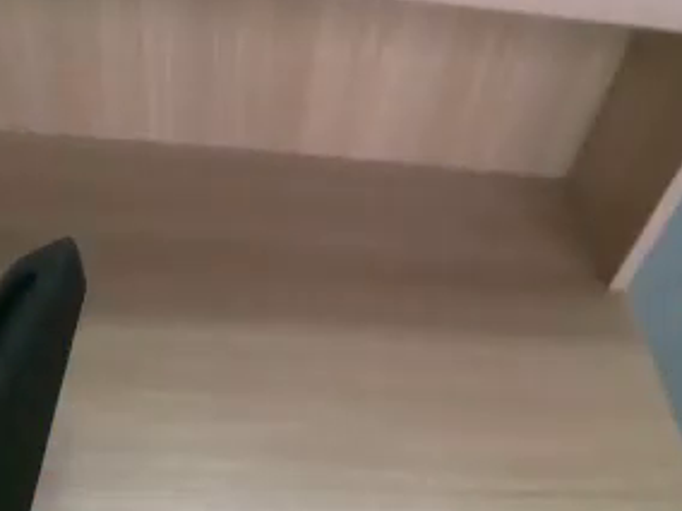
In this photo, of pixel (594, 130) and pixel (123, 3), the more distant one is pixel (594, 130).
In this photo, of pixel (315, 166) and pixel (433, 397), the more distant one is pixel (315, 166).
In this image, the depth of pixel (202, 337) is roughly 0.55 m.
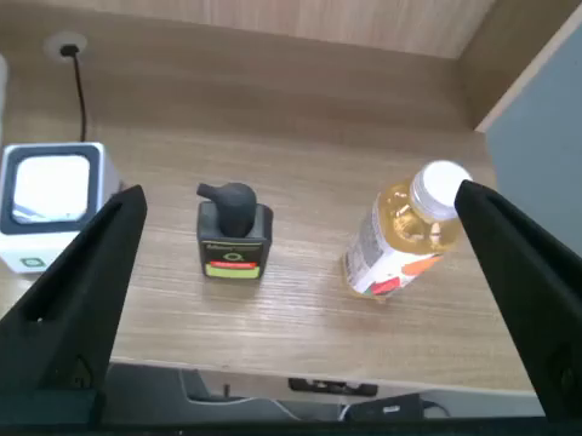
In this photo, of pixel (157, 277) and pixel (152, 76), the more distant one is pixel (152, 76).
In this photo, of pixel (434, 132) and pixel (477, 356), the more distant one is pixel (434, 132).
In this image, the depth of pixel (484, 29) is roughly 0.56 m.
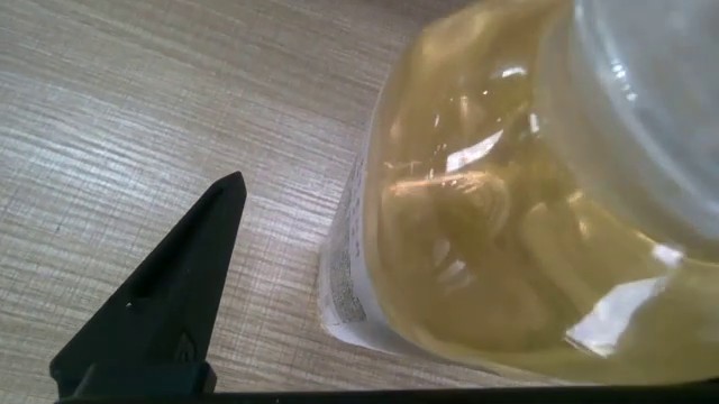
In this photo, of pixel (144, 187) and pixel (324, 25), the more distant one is pixel (324, 25).
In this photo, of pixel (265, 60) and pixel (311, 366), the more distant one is pixel (265, 60).
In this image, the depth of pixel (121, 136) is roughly 0.17 m.
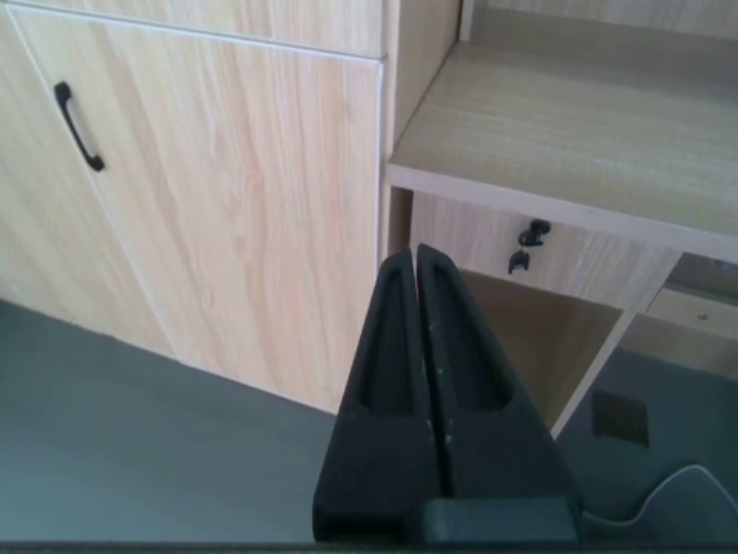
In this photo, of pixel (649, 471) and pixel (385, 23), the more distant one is pixel (649, 471).
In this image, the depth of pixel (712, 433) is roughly 1.01 m.
